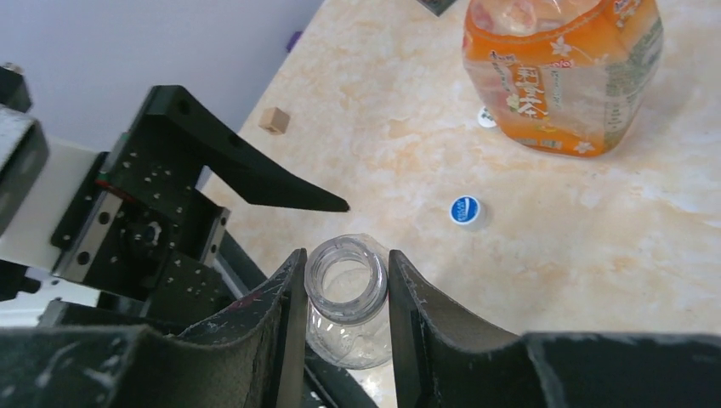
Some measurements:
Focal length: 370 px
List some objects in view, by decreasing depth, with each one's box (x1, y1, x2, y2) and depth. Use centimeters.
small wooden block: [258, 107, 290, 135]; 55.4 cm
white round cap: [477, 106, 497, 128]; 35.9 cm
white round cap: [449, 196, 486, 230]; 33.0 cm
orange plastic bag: [463, 0, 662, 157]; 22.6 cm

